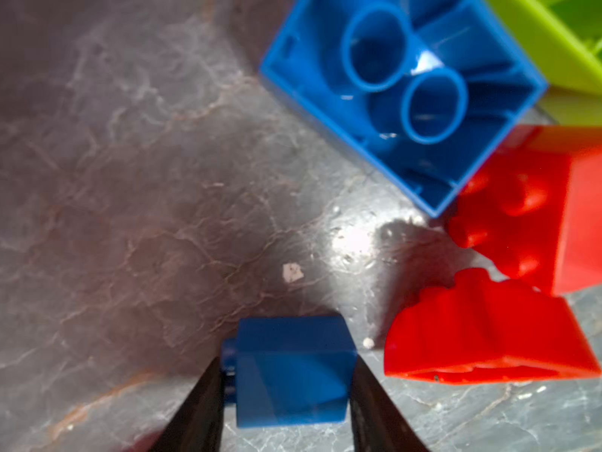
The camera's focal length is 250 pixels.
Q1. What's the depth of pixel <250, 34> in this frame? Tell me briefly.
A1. 6.2 centimetres from the camera.

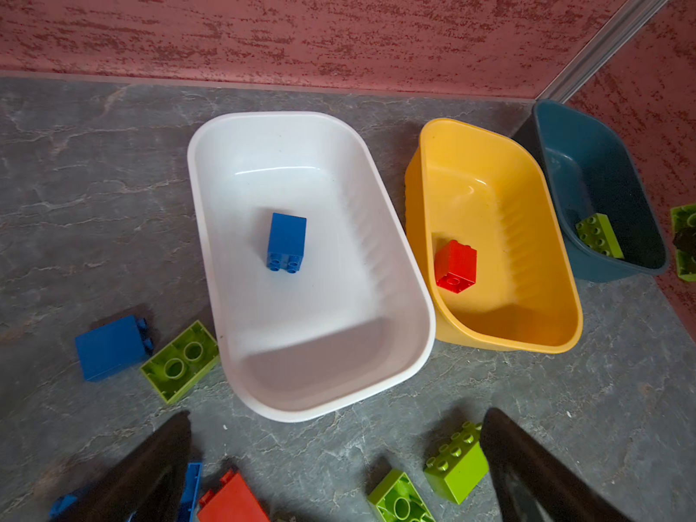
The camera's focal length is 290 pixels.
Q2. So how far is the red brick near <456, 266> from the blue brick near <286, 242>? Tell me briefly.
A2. Just about 17.4 centimetres.

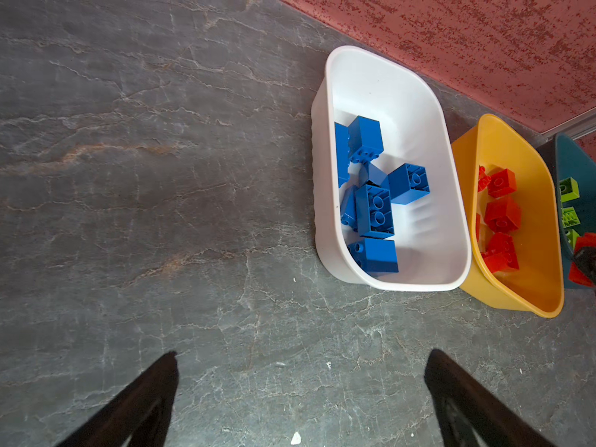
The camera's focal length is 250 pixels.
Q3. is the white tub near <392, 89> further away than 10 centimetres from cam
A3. Yes.

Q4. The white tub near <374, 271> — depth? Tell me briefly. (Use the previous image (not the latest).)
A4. Roughly 30.3 centimetres.

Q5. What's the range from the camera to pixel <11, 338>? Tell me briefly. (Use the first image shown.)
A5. Roughly 8.0 centimetres from the viewpoint.

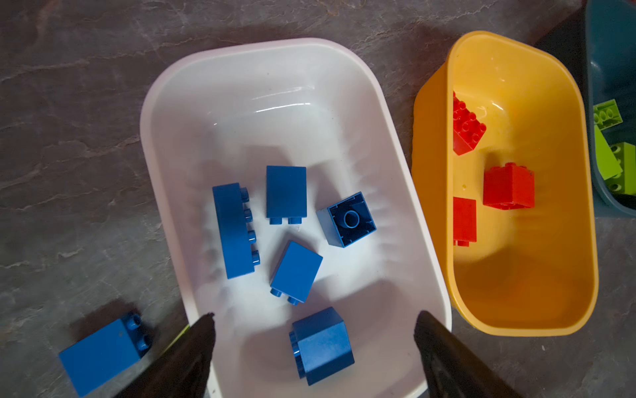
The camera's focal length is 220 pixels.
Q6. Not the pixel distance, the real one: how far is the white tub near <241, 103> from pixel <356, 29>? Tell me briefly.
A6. roughly 16.0 centimetres

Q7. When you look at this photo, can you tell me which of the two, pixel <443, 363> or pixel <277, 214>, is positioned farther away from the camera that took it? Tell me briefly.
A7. pixel <277, 214>

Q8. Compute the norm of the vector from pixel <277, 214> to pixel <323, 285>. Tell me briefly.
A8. Looks like 8.1 centimetres.

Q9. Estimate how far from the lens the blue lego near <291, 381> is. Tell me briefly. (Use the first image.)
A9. Depth: 8.4 centimetres.

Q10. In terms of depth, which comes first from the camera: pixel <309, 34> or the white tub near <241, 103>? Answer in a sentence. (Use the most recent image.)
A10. The white tub near <241, 103> is closer.

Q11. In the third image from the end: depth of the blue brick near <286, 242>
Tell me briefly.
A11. Approximately 26.0 centimetres.

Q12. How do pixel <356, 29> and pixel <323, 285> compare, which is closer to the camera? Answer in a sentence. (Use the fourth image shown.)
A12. That's pixel <323, 285>.

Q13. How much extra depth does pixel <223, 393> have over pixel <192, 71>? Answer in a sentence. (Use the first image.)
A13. It's 2.3 centimetres deeper.

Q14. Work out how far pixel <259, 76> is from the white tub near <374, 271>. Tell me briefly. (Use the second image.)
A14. Roughly 29.6 centimetres in a straight line.

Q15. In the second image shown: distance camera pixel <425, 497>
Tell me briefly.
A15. Somewhere near 24.8 centimetres.

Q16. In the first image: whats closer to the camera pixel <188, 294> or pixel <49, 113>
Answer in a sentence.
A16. It looks like pixel <49, 113> is nearer.

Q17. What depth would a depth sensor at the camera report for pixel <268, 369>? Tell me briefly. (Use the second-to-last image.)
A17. Approximately 21.7 centimetres.

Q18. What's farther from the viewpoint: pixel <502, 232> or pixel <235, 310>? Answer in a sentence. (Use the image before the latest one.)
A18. Pixel <502, 232> is the more distant one.

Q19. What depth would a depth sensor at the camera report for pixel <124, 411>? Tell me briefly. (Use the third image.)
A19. Close to 6.9 centimetres.

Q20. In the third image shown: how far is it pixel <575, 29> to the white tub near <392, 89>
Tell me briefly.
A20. About 34.4 centimetres, straight-line.

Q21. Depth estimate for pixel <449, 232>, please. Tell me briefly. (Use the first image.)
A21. 8.7 centimetres or so.

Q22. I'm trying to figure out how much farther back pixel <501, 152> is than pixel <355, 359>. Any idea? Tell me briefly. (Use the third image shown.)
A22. 14.6 centimetres.

